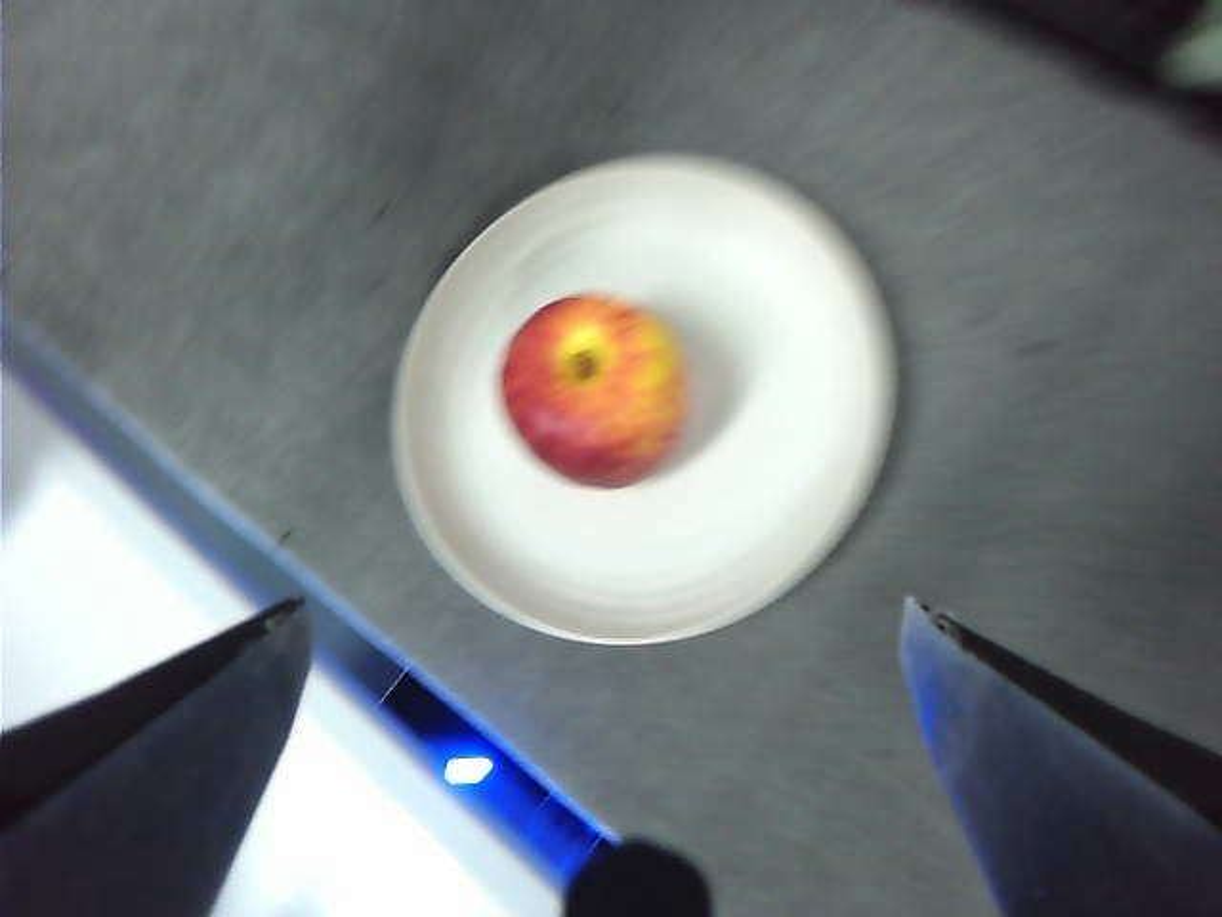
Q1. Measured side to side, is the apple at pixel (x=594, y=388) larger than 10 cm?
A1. No.

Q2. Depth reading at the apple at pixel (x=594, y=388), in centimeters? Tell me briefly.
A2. Roughly 30 cm.

